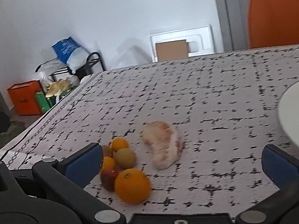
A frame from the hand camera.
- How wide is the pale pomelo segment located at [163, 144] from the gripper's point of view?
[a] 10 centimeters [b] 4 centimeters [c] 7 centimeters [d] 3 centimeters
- b
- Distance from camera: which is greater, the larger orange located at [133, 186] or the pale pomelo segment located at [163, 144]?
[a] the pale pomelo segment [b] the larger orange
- a
